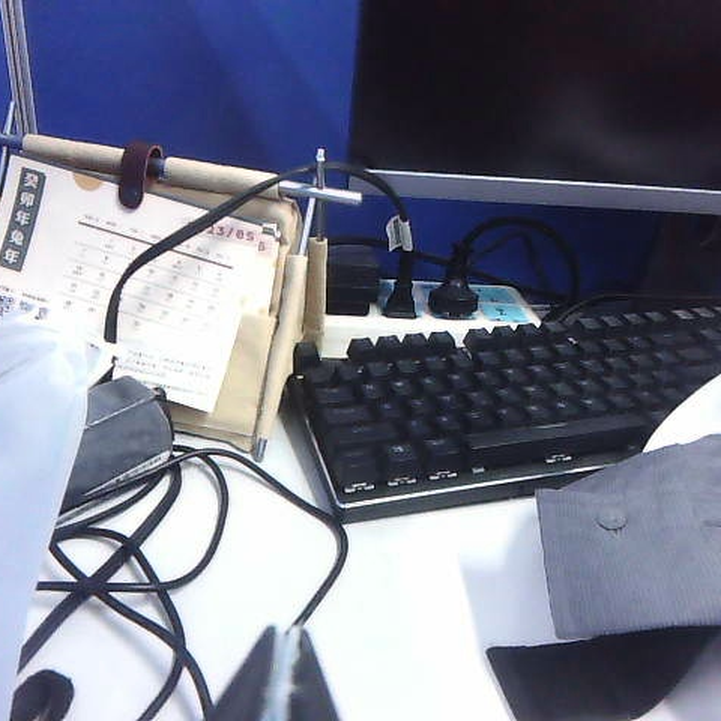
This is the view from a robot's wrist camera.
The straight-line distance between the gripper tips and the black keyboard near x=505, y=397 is 333 millimeters.
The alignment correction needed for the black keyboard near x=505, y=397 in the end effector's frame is 99 millimeters right and 139 millimeters down.
